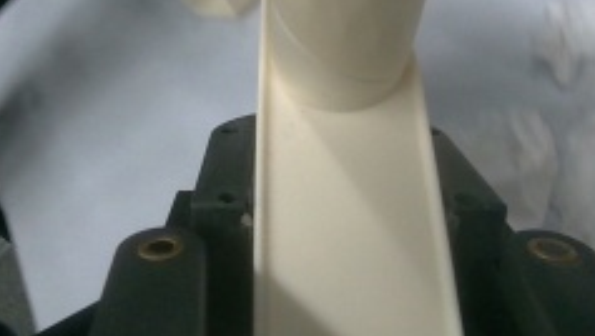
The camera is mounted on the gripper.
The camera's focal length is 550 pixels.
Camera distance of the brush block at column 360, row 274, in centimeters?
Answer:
7.6
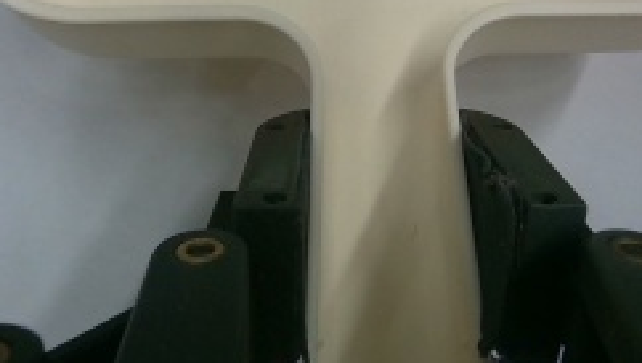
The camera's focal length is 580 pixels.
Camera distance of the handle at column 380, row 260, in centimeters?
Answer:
9.7
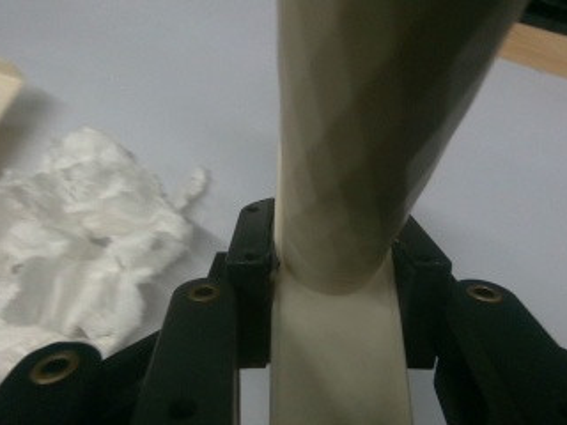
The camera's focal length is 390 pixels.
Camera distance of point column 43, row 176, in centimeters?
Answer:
21.7
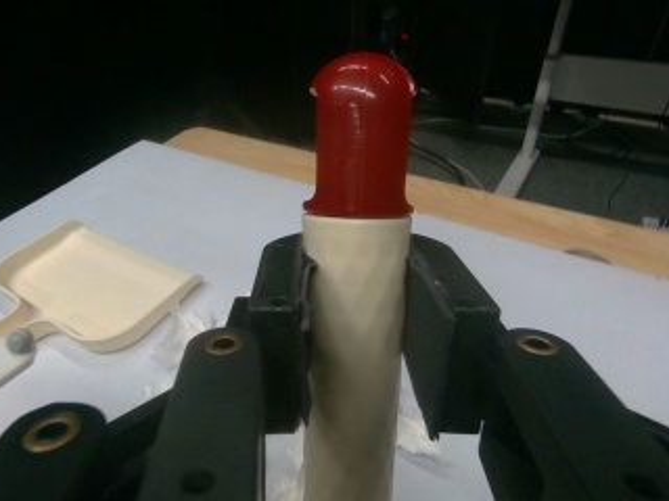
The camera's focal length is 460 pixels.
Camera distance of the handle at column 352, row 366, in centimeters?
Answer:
9.2
